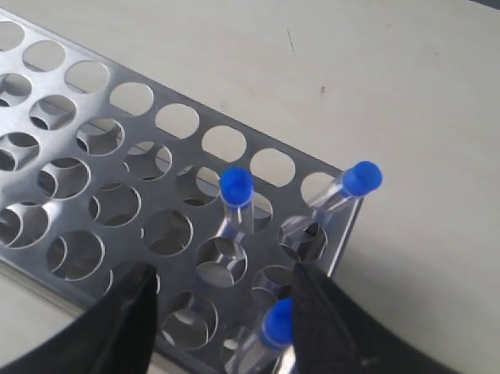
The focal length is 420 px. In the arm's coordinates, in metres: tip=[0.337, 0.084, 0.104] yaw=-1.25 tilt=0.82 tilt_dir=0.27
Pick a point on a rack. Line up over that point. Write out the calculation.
Rack: at (61, 177)
Spot straight below the gripper: (216, 317)
Offset right in the image ≈ -0.072 m
Offset up in the image ≈ 0.062 m
Image right, in the arm's axes = (cos(yaw), sin(yaw)) = (cos(-1.25), sin(-1.25)) = (0.315, -0.949)
Image up, in the arm's axes = (-sin(yaw), cos(yaw)) = (0.949, 0.315)
Move = offset right * image right + offset up * image up = -0.072 * (0.315, -0.949) + 0.062 * (0.949, 0.315) = (0.036, 0.088) m
Goal = tip + move = (0.337, 0.084) + (0.036, 0.088) = (0.373, 0.172) m
Length of the move = sqrt(0.036^2 + 0.088^2) = 0.095 m
Lined up to begin with (within 0.02 m)? 0.095 >= 0.02, so no
